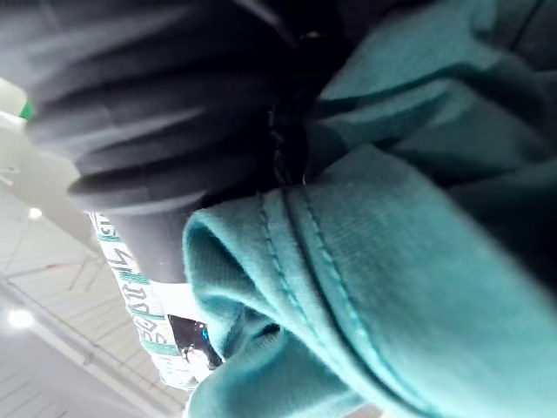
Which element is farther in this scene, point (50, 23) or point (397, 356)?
point (397, 356)

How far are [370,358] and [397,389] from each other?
1.2 centimetres

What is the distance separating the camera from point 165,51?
0.041 metres

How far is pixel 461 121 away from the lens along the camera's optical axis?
0.045 meters

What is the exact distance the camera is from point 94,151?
0.052m

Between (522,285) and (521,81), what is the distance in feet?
0.115

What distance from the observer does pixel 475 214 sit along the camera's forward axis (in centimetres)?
4.1

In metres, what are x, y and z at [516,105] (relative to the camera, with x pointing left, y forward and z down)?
(-0.043, 0.047, -0.020)

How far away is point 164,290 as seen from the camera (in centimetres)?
7.7

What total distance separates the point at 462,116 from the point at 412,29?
0.076 feet

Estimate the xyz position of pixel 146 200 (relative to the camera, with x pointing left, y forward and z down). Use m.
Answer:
(0.025, 0.054, -0.004)

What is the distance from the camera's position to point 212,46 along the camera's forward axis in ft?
0.141

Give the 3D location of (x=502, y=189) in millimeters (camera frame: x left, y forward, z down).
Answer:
(-36, 41, -5)

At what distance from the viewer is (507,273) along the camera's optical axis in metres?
0.035

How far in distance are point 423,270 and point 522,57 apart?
0.231 ft

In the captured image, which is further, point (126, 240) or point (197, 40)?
point (126, 240)

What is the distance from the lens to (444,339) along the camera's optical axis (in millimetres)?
54

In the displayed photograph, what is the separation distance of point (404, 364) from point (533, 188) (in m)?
0.041

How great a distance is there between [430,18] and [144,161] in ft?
0.232

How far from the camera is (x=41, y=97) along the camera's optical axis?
0.046 meters
